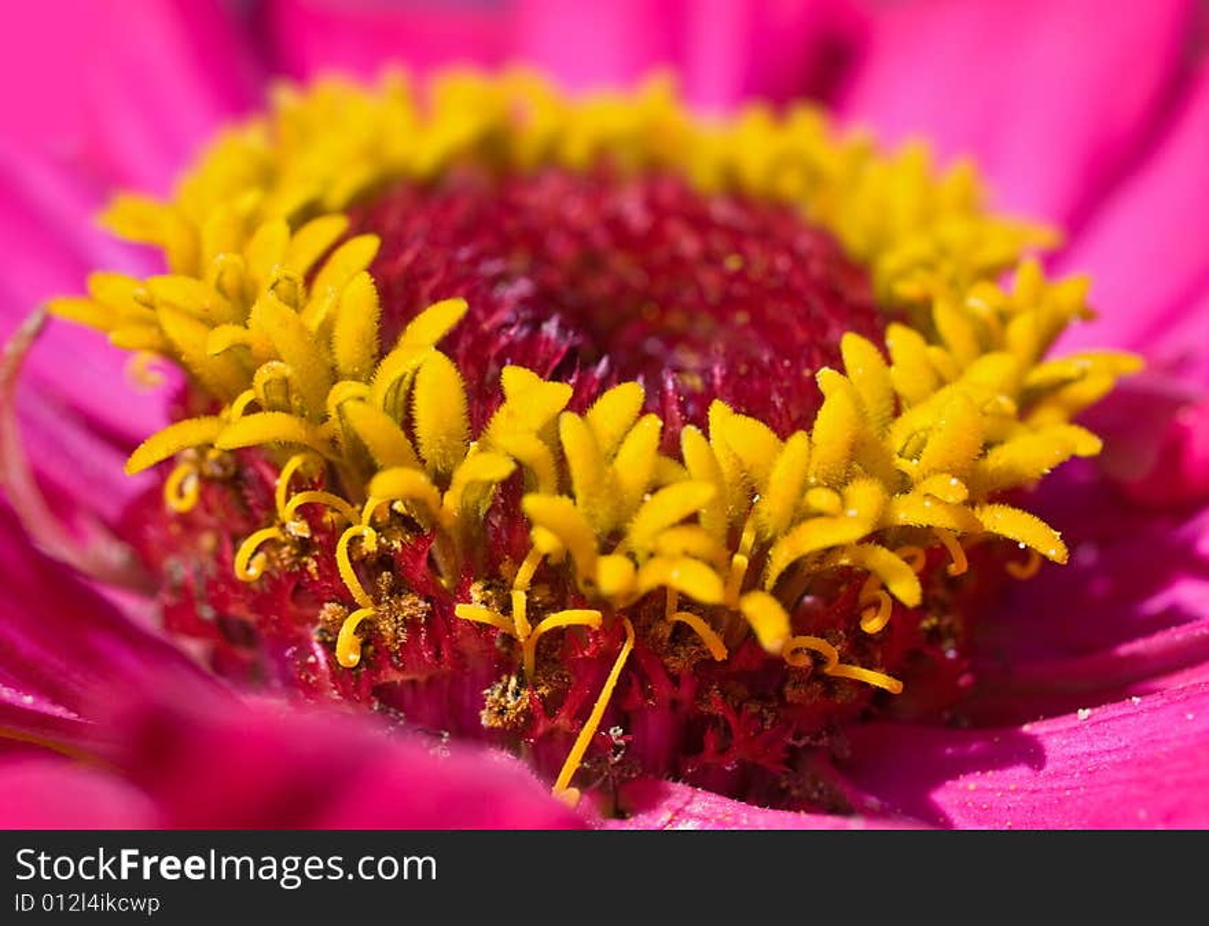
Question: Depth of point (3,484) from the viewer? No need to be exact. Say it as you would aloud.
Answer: six centimetres

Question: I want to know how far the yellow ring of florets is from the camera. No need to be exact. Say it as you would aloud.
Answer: six centimetres

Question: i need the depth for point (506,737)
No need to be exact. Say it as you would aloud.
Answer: six centimetres

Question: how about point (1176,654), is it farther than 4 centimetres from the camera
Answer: yes

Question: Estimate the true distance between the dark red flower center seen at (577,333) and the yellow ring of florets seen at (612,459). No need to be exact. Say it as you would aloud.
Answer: one centimetre

